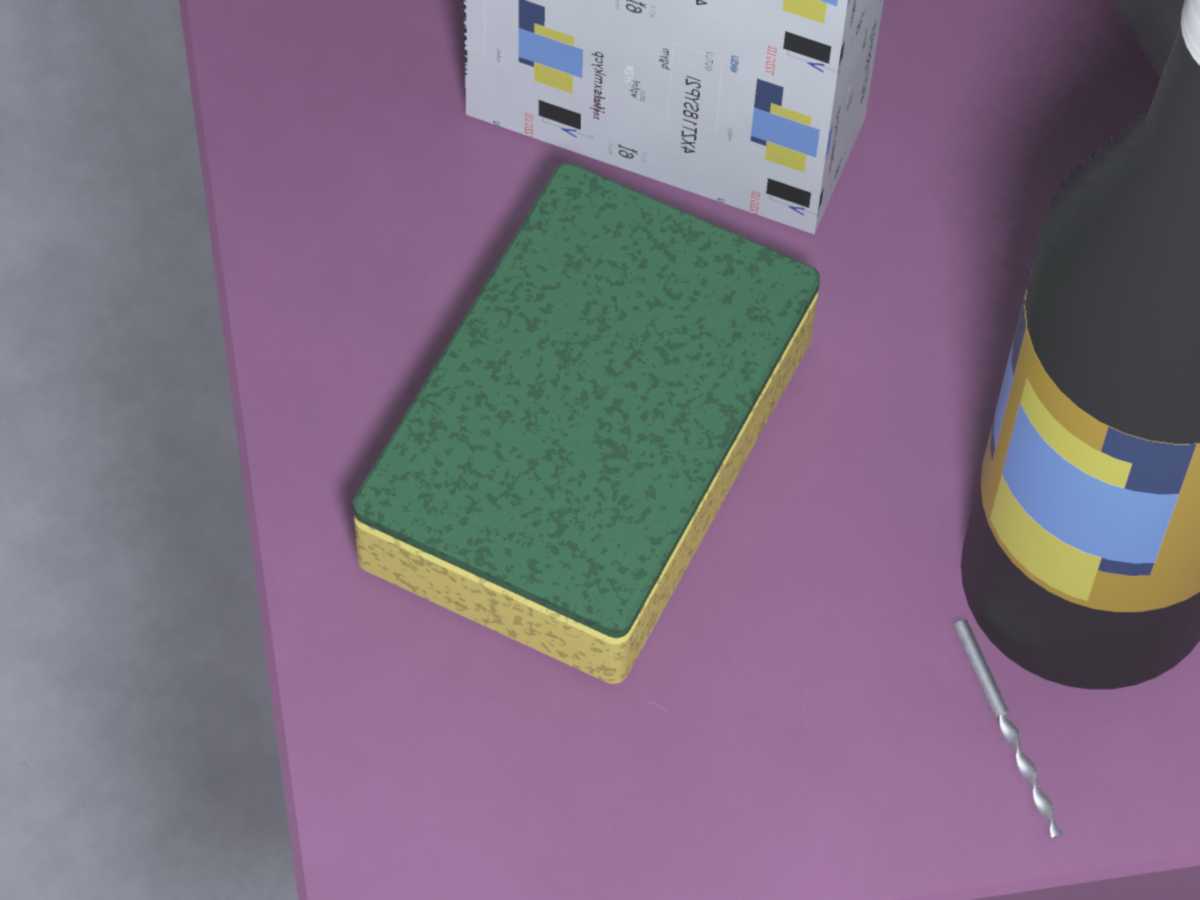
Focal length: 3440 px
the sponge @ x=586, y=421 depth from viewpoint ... 786 mm
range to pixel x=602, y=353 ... 794 mm
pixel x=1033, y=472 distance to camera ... 726 mm
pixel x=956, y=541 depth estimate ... 807 mm
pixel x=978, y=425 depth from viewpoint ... 823 mm
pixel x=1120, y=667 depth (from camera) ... 779 mm
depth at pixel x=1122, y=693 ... 789 mm
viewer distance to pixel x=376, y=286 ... 838 mm
